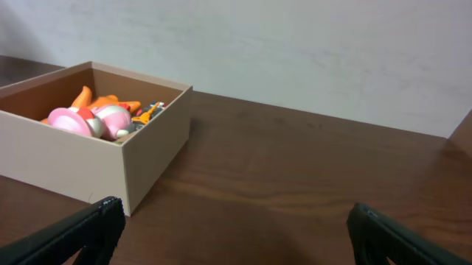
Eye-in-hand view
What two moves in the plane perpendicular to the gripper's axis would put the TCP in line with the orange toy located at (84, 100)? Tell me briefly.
Shift 21.3 cm to the left and 2.9 cm down.

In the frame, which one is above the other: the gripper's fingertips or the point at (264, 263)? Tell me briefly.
In the frame, the gripper's fingertips are above the point at (264, 263).

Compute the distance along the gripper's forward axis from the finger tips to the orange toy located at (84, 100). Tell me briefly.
Around 25.1 cm forward.

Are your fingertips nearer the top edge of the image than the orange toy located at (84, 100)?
No.

